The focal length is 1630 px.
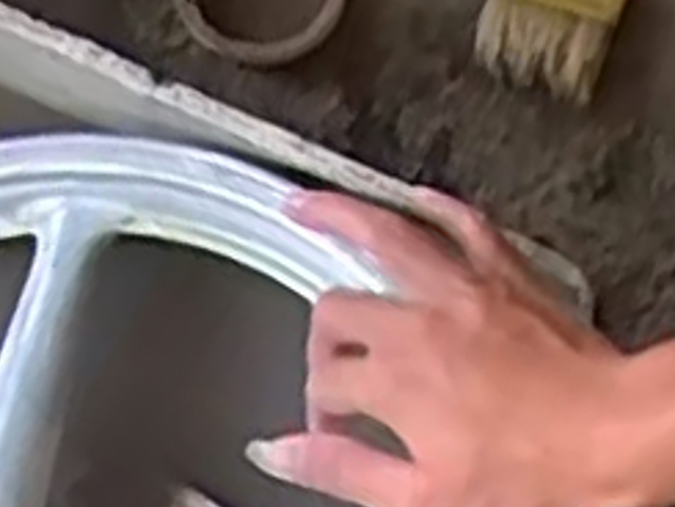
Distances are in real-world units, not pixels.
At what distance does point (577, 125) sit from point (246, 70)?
15.3 cm

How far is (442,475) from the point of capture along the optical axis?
20.54 inches

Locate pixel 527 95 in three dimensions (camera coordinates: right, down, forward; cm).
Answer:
(8.6, -7.2, 73.2)

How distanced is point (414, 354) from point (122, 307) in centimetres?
16.0

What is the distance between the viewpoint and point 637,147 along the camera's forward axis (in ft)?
2.404

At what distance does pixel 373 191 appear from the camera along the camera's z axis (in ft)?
2.024

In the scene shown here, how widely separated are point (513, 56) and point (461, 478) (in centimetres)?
27.1

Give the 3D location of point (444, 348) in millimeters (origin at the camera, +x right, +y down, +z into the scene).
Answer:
(36, 31, 541)

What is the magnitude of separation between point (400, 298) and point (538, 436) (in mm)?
93

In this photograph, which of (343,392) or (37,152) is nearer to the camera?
(343,392)

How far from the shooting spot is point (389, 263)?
57.0cm

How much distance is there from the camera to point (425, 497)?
525 millimetres

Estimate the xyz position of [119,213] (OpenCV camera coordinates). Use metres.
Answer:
(-0.087, -0.016, 0.657)

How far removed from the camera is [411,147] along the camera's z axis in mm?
743

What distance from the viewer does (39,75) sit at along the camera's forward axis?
26.21 inches

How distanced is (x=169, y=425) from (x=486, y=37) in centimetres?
23.0

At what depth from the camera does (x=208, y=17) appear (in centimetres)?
74.8

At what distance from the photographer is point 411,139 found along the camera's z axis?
0.742 metres

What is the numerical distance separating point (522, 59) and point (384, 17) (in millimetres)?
68

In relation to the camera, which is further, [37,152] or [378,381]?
[37,152]
